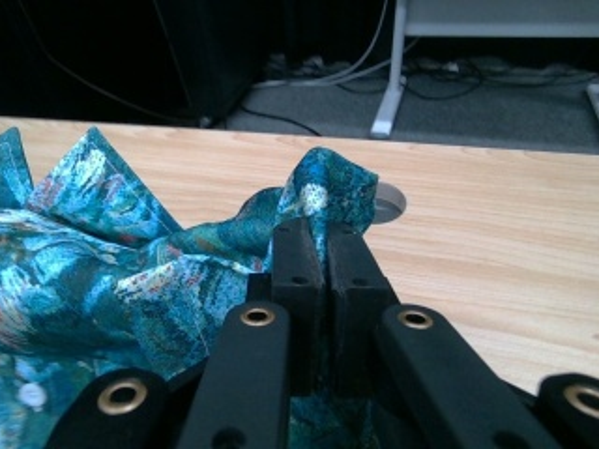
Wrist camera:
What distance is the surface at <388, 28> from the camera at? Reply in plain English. I'd say 1.71 m.
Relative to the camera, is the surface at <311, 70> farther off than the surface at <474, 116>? yes
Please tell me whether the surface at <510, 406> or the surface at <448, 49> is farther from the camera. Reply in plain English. The surface at <448, 49> is deeper.
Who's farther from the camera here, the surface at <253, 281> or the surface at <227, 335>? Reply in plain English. The surface at <253, 281> lies farther out.
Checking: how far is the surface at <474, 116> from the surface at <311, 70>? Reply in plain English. Close to 0.81 m.
